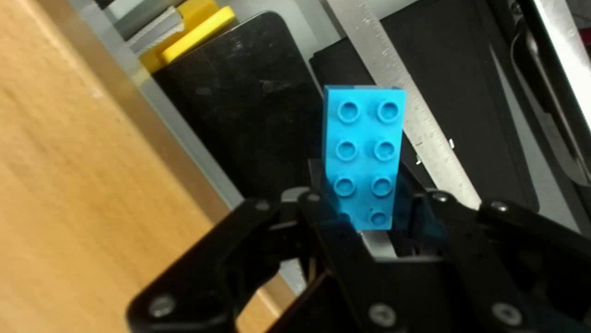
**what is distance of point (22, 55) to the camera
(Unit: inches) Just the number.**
5.6

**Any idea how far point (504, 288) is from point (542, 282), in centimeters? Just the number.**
4.3

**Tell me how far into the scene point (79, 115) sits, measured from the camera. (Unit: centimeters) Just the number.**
14.9

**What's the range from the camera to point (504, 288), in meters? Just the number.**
0.074

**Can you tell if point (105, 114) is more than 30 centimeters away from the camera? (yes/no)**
No.

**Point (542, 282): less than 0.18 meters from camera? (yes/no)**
Yes.

